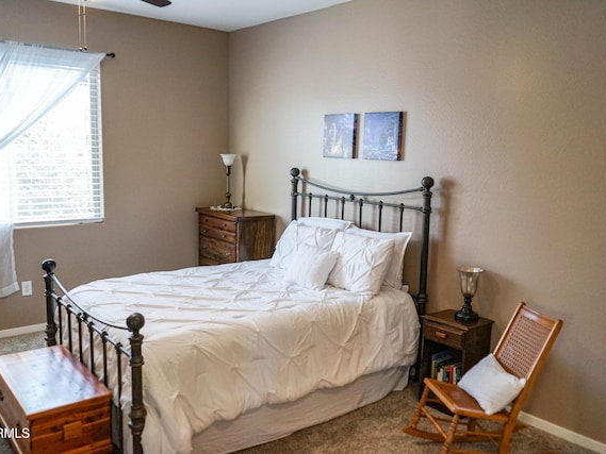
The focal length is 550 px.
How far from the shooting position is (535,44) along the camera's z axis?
3063 mm

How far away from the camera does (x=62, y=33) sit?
437 centimetres

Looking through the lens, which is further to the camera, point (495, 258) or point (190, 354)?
point (495, 258)

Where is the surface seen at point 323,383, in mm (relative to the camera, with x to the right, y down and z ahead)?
(114, 883, 3075)

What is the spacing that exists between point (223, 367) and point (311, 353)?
58 cm

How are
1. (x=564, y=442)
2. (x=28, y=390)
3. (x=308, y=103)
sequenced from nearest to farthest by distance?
(x=28, y=390) → (x=564, y=442) → (x=308, y=103)

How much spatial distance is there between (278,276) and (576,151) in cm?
202

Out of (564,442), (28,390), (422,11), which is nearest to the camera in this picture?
(28,390)

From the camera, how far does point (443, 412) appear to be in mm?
3343

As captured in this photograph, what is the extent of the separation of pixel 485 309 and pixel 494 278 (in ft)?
0.70

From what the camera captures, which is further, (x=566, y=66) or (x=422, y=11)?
(x=422, y=11)

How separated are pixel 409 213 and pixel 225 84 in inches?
102

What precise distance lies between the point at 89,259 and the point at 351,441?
292cm

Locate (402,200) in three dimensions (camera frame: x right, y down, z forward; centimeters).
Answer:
(69, -19, 384)

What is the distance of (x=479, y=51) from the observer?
332 centimetres

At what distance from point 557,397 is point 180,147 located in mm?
3756

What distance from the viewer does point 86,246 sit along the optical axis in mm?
4719

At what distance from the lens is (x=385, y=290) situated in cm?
359

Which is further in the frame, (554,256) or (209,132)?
(209,132)

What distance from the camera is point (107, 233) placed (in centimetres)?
482

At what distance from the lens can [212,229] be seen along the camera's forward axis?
16.9ft

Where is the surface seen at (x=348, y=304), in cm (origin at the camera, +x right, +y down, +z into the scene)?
(28, 47, 331)

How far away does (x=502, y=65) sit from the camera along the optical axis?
3.22 metres
